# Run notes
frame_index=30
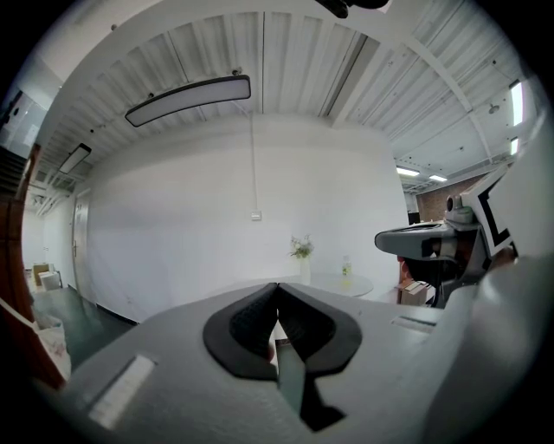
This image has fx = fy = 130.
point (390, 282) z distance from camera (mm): 1188
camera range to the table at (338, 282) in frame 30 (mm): 855
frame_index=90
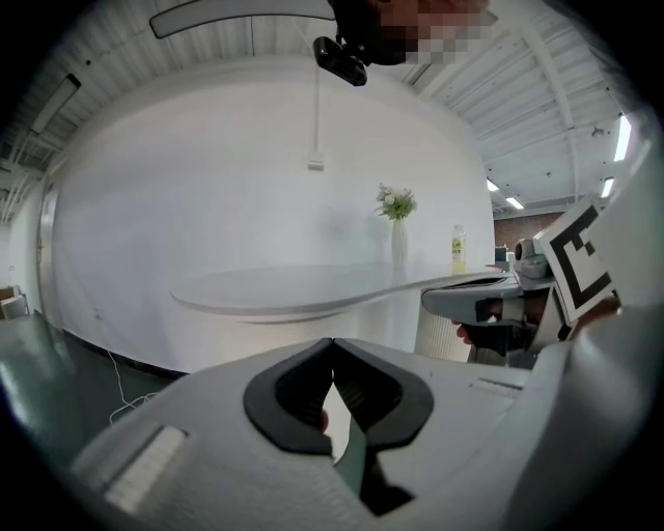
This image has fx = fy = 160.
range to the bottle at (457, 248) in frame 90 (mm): 605
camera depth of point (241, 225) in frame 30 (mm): 1142
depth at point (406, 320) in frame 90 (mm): 944
